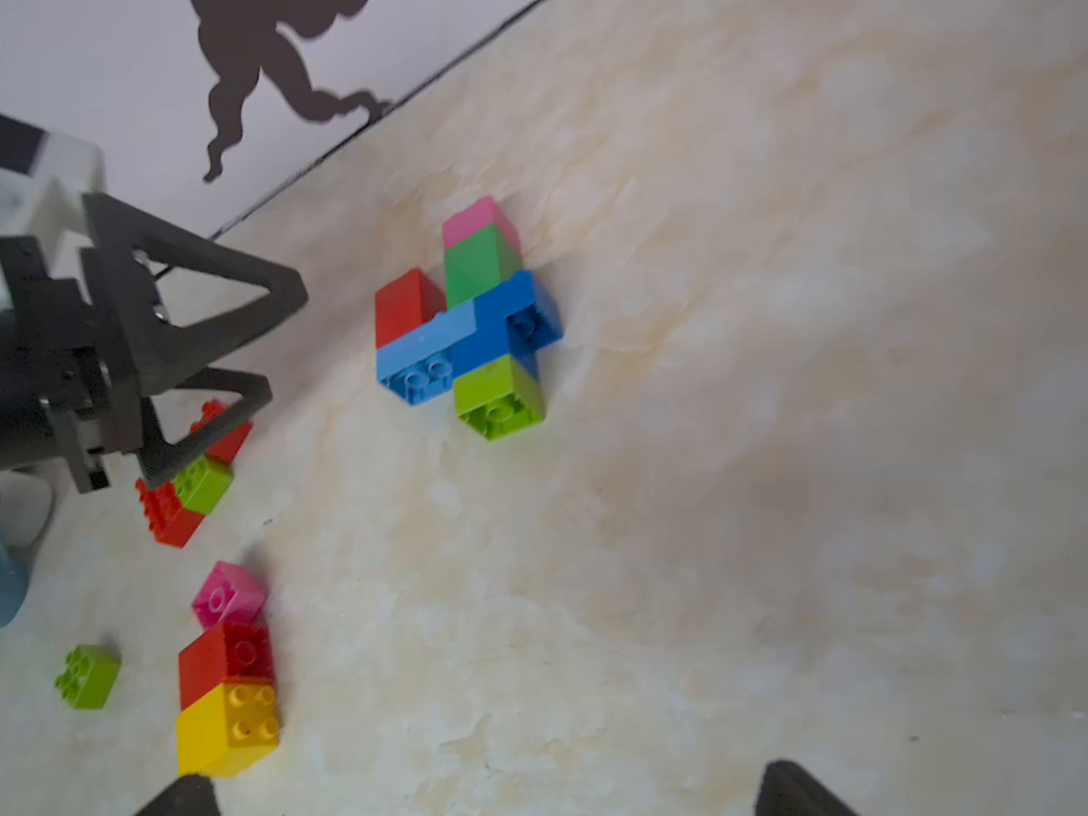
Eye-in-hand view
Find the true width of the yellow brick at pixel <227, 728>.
0.054 m
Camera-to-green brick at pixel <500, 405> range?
0.270 m
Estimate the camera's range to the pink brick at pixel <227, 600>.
0.335 m
